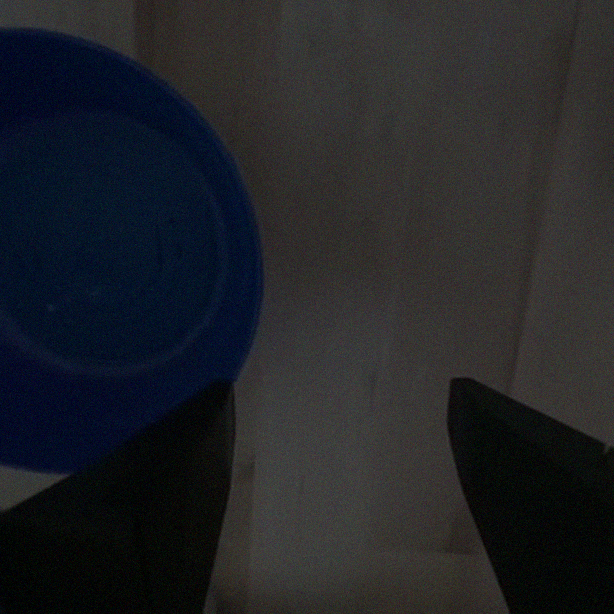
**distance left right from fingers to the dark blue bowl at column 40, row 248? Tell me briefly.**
Around 97 millimeters to the left.

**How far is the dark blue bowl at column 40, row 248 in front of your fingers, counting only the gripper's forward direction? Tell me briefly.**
Estimated 86 millimeters.

